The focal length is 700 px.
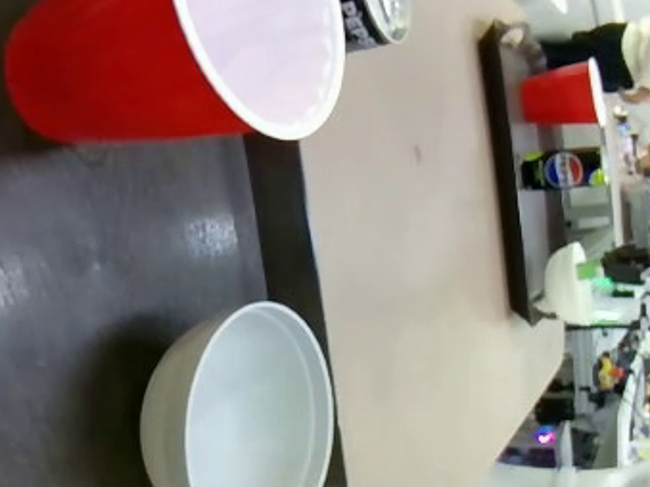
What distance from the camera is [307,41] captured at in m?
0.259

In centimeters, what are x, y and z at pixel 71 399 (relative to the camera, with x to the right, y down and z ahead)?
(-10.4, 6.2, 26.7)

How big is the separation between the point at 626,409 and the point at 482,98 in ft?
6.558

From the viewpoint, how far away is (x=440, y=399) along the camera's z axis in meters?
0.632

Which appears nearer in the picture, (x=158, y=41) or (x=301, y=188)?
(x=158, y=41)

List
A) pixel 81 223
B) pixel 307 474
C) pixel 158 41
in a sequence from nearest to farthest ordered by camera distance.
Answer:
pixel 158 41
pixel 81 223
pixel 307 474

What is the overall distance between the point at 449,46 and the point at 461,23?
0.226ft

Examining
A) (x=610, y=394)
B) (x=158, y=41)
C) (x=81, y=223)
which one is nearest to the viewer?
(x=158, y=41)

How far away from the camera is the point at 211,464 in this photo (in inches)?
12.98

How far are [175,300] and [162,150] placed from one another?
0.240 ft

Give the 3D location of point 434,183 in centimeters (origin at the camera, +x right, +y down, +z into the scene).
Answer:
(10.4, -5.9, 65.7)

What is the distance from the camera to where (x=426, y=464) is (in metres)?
0.598

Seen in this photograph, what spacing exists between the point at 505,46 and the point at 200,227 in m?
0.672

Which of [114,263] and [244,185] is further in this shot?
[244,185]

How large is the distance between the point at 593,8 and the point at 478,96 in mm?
2947

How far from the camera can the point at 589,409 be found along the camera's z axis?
8.042 feet

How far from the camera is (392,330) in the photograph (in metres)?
0.548

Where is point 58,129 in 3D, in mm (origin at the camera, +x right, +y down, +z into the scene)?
(-103, -46, 255)

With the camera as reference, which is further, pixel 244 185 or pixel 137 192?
pixel 244 185

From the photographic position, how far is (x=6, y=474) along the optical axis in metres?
0.234

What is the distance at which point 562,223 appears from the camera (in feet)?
3.614

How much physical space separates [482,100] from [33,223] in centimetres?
66.0

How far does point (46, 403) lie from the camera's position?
25.6 cm
